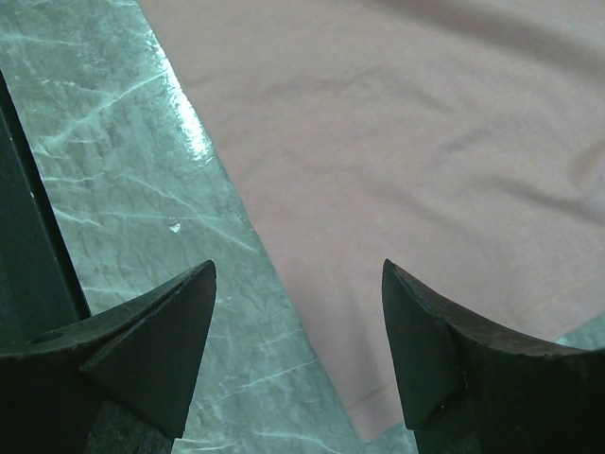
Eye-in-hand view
distant one of the spot at (296, 170), the spot at (454, 306) = The spot at (296, 170).
the spot at (482, 426) depth from viewpoint = 6.5 cm.
the spot at (503, 77) depth from viewpoint = 22.8 cm.
distance camera to the spot at (474, 163) = 23.3 cm.
the spot at (214, 250) camera range = 23.9 cm.
point-to-point distance the spot at (454, 306)–the spot at (482, 426) = 3.6 cm.
the spot at (514, 294) z-depth = 24.0 cm.
